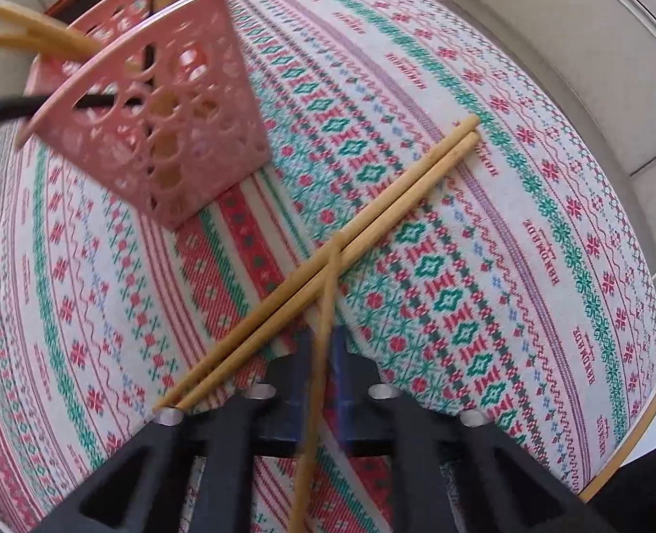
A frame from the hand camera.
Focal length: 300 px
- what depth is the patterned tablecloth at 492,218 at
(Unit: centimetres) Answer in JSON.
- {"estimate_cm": 12.6}
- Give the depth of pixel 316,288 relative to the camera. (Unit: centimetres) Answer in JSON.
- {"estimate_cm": 11.6}
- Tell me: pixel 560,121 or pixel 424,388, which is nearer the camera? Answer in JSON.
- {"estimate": "pixel 424,388"}
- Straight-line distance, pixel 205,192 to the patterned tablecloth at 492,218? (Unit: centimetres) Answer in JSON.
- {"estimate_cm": 13.5}
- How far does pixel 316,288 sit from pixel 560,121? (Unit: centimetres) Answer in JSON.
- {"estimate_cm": 20.7}
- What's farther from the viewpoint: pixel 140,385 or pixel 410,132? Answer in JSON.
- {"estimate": "pixel 410,132"}
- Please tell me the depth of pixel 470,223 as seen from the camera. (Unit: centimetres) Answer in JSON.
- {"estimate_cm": 12.6}
